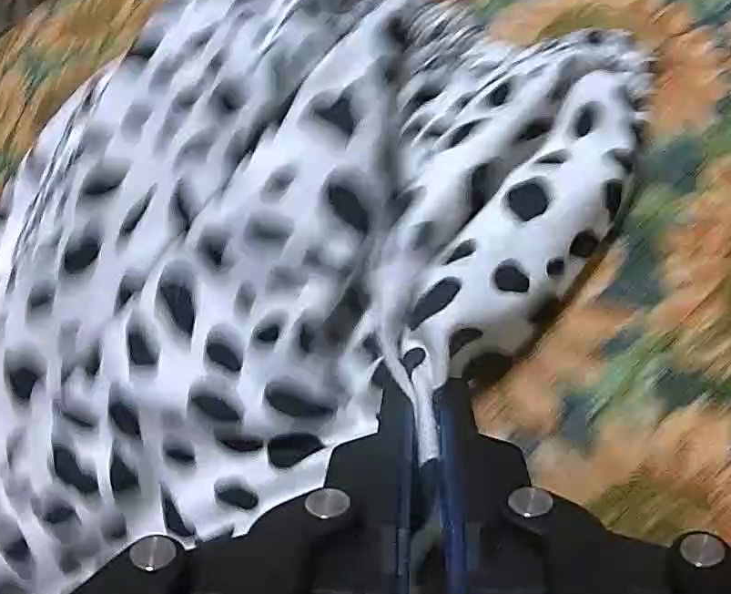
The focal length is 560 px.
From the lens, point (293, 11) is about 18 centimetres away.
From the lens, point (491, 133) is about 14 centimetres away.
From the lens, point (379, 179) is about 15 centimetres away.
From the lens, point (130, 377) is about 15 centimetres away.
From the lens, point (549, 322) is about 14 centimetres away.
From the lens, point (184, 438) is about 14 centimetres away.
